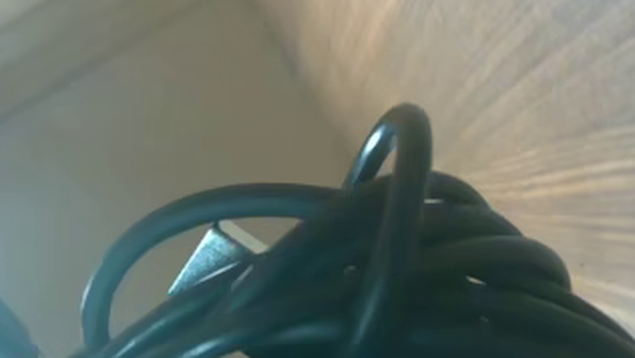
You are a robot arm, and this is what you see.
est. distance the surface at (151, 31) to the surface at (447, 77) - 617 mm.
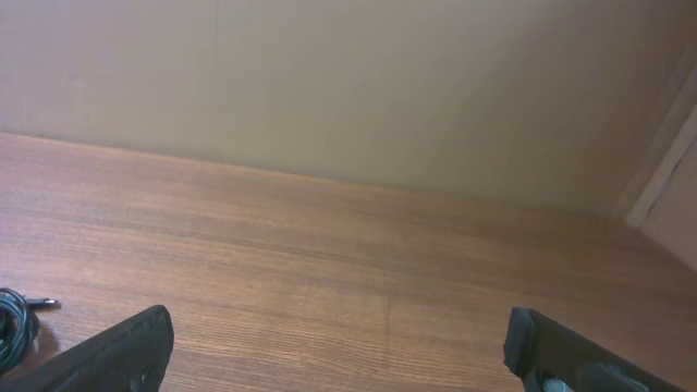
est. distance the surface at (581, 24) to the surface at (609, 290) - 384 mm.
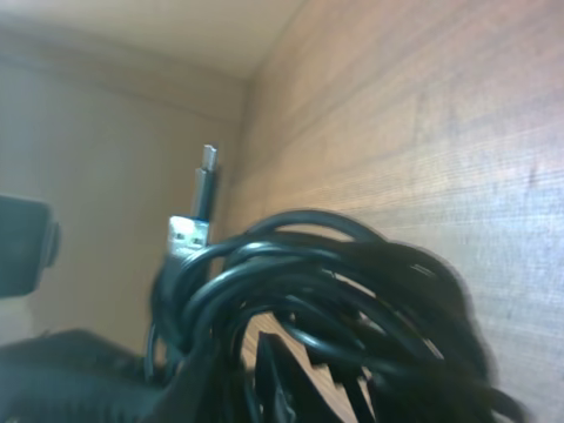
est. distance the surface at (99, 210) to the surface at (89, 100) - 255 mm.
